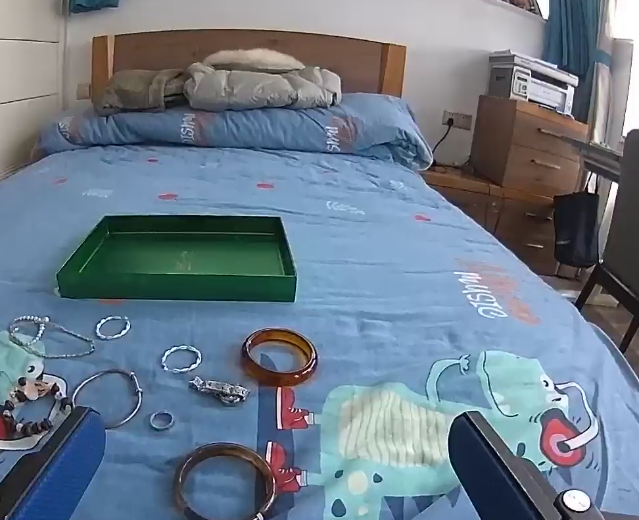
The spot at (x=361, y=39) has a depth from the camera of 69.5 inches.
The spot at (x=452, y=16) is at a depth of 69.9 inches.
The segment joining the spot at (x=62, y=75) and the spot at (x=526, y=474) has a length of 94.4 inches.
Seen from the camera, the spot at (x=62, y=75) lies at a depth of 66.9 inches.
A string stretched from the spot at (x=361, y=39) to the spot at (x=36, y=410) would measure 77.6 inches.
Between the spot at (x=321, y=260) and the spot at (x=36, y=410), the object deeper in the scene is the spot at (x=321, y=260).
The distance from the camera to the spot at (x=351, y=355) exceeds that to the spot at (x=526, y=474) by 13.2 inches.
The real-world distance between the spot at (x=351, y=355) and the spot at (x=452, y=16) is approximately 81.2 inches.
